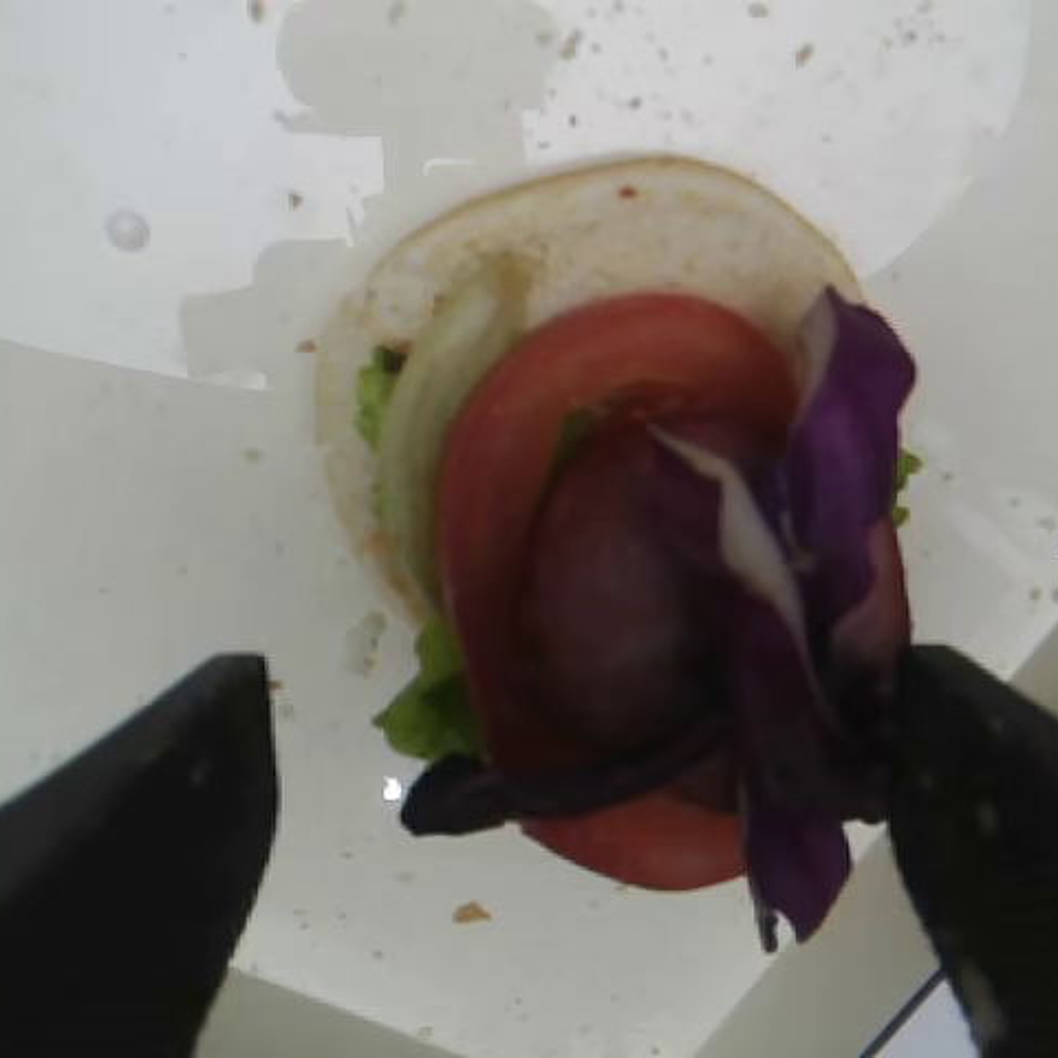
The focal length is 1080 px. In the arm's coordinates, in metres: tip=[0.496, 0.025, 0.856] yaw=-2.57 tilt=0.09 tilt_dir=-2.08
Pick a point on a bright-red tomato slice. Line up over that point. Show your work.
Bright-red tomato slice: pixel (576, 441)
Going straight down, the gripper lands at: (572, 642)
Gap right in the image ~ 0.002 m
Gap up in the image ~ 0.023 m
Image right, in the arm's axes = (cos(yaw), sin(yaw)) = (cos(-2.57), sin(-2.57)) = (-0.841, -0.541)
Image up, in the arm's axes = (-sin(yaw), cos(yaw)) = (0.541, -0.841)
Move = gap right * image right + gap up * image up = 0.002 * (-0.841, -0.541) + 0.023 * (0.541, -0.841) = (0.011, -0.020) m
Goal = tip + move = (0.496, 0.025) + (0.011, -0.020) = (0.507, 0.005) m
Distance to move = sqrt(0.011**2 + (-0.020)**2) = 0.023 m
Lined up before the move (within 0.02 m)? 0.023 >= 0.02, so no
